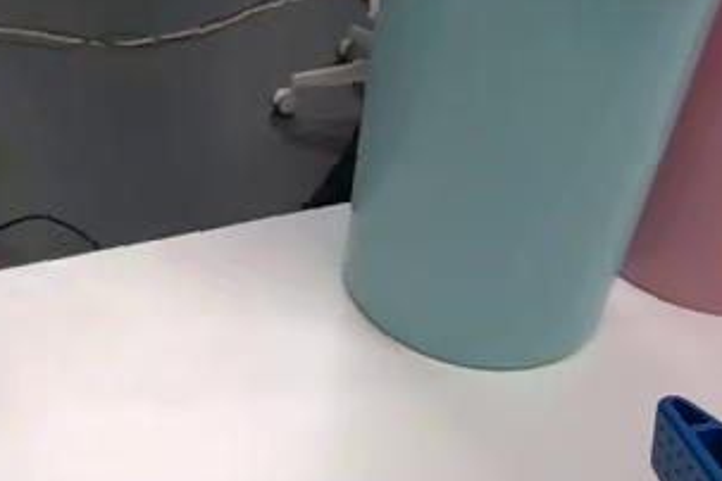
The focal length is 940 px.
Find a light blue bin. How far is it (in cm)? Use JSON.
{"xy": [527, 72], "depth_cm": 39.2}
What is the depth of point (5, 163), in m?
2.108
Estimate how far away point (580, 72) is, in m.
0.389
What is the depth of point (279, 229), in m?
0.568
